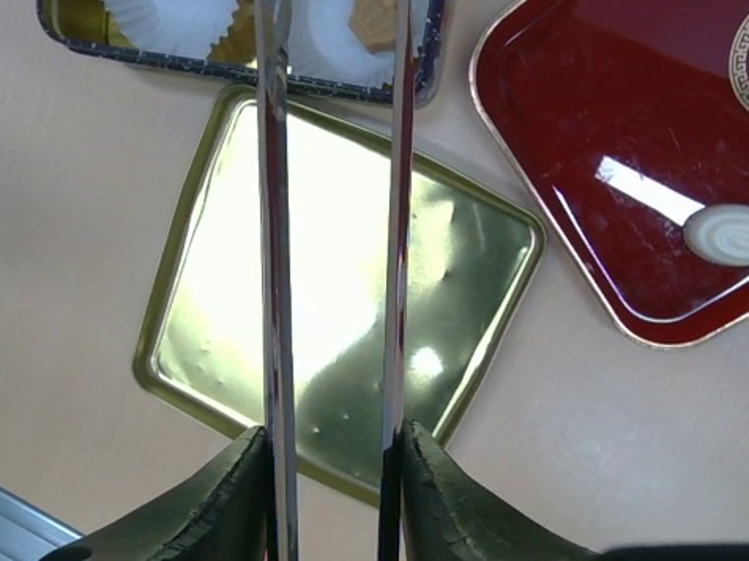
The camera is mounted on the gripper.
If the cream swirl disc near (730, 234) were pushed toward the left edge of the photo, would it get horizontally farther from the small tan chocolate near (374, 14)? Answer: No
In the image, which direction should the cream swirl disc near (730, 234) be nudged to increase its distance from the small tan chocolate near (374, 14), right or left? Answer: Right
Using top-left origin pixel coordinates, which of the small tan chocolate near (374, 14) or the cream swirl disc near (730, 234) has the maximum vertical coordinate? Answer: The cream swirl disc
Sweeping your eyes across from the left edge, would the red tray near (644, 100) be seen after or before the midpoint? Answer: After
